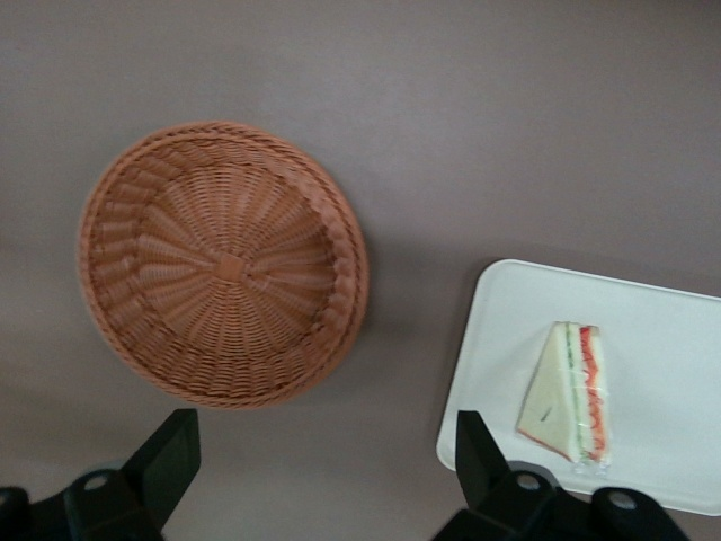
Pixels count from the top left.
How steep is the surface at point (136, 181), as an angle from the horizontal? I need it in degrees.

60 deg

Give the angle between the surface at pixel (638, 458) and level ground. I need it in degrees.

0 deg

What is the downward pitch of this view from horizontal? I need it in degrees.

77 deg

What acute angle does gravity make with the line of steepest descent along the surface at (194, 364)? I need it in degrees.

45 deg

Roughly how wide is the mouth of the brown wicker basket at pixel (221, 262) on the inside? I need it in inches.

11 in

